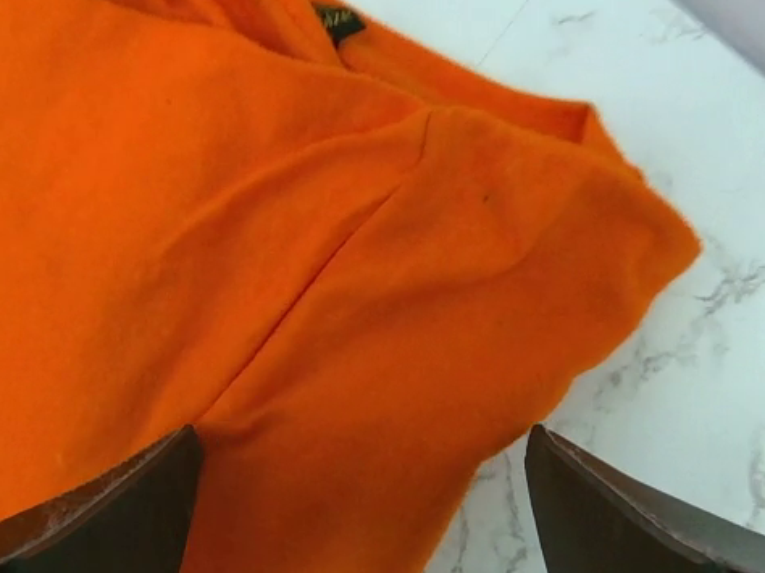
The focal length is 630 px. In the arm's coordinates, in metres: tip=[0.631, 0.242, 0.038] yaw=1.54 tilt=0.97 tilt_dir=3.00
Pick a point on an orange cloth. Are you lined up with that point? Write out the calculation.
Orange cloth: at (150, 210)
Where the gripper would land, going straight down: (358, 445)
Gap right in the image ≈ -0.049 m
Gap up in the image ≈ 0.056 m
Image right, in the arm's axes = (cos(yaw), sin(yaw)) = (cos(1.54), sin(1.54)) = (0.031, 1.000)
Image up, in the arm's axes = (-sin(yaw), cos(yaw)) = (-1.000, 0.031)
Move = gap right × image right + gap up × image up = -0.049 × (0.031, 1.000) + 0.056 × (-1.000, 0.031) = (-0.058, -0.047) m
New position = tip + move = (0.631, 0.242) + (-0.058, -0.047) = (0.573, 0.195) m
Length of the move = √((-0.058)² + (-0.047)²) = 0.075 m
Lined up (within 0.02 m)? 0.075 ≥ 0.02, so no
